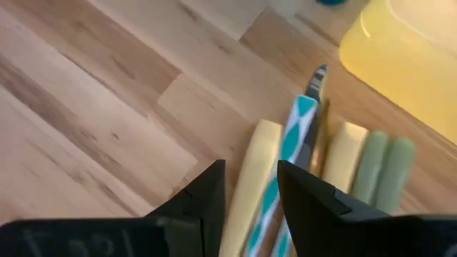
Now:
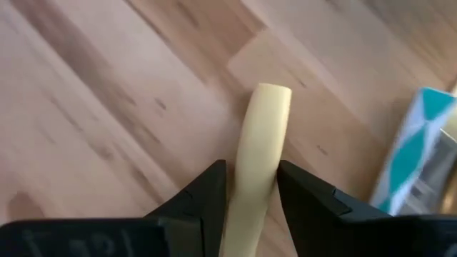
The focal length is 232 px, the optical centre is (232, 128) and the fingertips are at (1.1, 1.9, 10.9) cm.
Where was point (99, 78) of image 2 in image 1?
[69, 125]
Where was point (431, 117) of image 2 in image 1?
[302, 114]
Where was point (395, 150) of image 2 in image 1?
[282, 139]
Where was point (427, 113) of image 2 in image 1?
[300, 112]
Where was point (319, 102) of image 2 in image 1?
[226, 117]
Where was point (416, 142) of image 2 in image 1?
[294, 131]
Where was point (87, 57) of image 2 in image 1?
[58, 112]
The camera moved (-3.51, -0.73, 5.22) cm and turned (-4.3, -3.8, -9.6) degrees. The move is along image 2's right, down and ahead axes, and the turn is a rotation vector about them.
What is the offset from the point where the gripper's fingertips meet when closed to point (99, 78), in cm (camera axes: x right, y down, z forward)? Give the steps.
Same point in image 1: (69, 125)
Lens distortion: small
Corrected for the turn = (69, 125) rotated by (4.3, 3.8, 9.6) degrees = (94, 83)
Shift in x = 94 - 99 = -5 px, too small to triangulate
Depth ≈ 11.8 cm
Right of the camera = (x - centre x) * depth / focal length = (99 - 232) * 11.8 / 232 = -6.8 cm
Down from the camera = (y - centre y) * depth / focal length = (78 - 128) * 11.8 / 232 = -2.5 cm
Offset = (right, down, depth) - fingertips = (-6.8, -2.5, 11.8) - (1.1, 1.9, 10.9) = (-7.9, -4.4, 0.9) cm
If I closed now, would that point be between the fingertips? no
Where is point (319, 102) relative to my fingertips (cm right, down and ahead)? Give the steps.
Same point in image 1: (226, 117)
Lens distortion: small
Corrected for the turn = (226, 117) rotated by (4.3, 3.8, 9.6) degrees = (245, 100)
Shift in x = 245 - 319 = -74 px
Pixels from centre = 245 - 232 = 13 px
Depth = (focal length * move right - pixels from centre * move ahead) / shift = (232 * (-3.51) - 13 * 5.22) / (-74) = (-814.32 - 67.86) / (-74) = -882.18 / (-74) = 11.9 cm
Right of the camera = (x - centre x) * depth / focal length = (319 - 232) * 11.9 / 232 = 4.5 cm
Down from the camera = (y - centre y) * depth / focal length = (102 - 128) * 11.9 / 232 = -1.3 cm
Offset = (right, down, depth) - fingertips = (4.5, -1.3, 11.9) - (1.1, 1.9, 10.9) = (3.4, -3.2, 1.0) cm
If I closed now, would that point be between the fingertips? no
